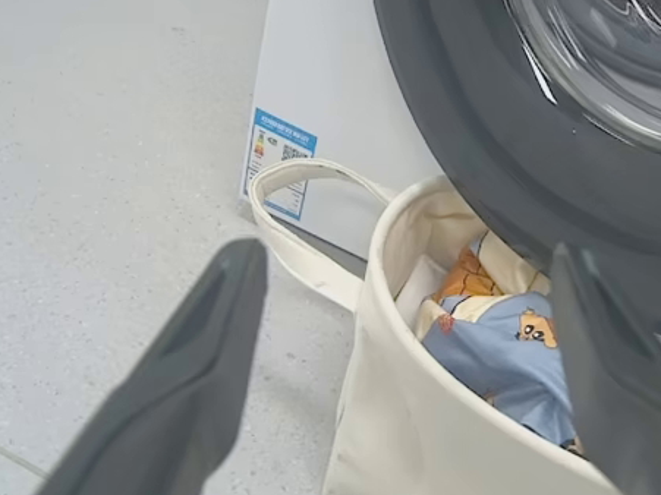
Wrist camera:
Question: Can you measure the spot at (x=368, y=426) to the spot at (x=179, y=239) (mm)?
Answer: around 341mm

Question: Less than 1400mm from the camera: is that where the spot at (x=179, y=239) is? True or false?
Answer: true

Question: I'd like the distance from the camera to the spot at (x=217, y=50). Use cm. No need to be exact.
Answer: around 103cm

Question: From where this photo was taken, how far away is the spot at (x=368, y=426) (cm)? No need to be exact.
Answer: around 51cm

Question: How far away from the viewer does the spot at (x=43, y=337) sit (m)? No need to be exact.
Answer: around 0.65m

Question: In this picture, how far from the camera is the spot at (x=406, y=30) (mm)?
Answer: around 514mm

